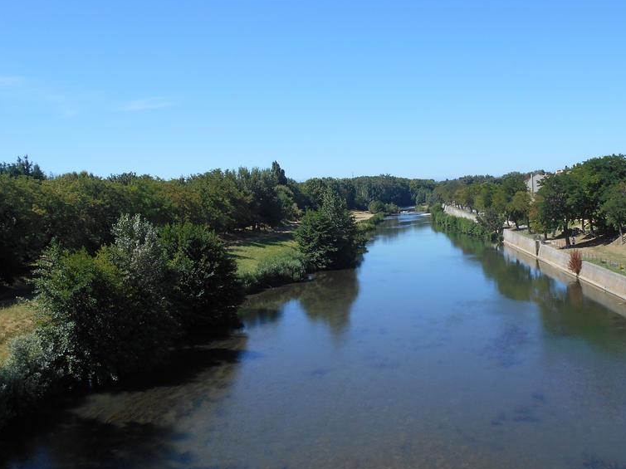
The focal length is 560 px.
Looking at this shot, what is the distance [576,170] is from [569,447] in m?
44.7

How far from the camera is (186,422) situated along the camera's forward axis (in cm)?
1823

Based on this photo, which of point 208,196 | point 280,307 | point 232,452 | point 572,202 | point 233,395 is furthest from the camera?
point 208,196

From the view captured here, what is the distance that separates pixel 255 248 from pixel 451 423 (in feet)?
130

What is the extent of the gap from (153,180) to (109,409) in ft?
140

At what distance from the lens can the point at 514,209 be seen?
63565mm

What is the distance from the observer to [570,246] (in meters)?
49.7

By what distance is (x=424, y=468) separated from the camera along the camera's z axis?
46.5ft

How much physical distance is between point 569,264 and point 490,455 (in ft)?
102

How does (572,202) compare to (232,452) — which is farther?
(572,202)

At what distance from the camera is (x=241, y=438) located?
16700 millimetres

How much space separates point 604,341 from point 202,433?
1761 centimetres

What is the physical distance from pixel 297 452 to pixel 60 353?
33.3 ft

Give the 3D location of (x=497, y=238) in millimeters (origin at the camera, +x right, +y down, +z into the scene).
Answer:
(23192, 531, 69578)

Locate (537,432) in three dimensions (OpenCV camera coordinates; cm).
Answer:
(636, 562, 1565)

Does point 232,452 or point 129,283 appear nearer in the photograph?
point 232,452

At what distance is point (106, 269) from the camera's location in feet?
72.1

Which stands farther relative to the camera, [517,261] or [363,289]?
[517,261]

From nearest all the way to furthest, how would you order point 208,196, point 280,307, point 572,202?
point 280,307
point 572,202
point 208,196

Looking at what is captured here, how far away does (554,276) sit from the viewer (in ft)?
142

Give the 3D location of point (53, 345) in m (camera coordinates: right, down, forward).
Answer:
(-9.25, 3.98, 20.72)

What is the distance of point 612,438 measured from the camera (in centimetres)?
1498

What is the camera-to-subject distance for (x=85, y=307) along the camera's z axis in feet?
69.0
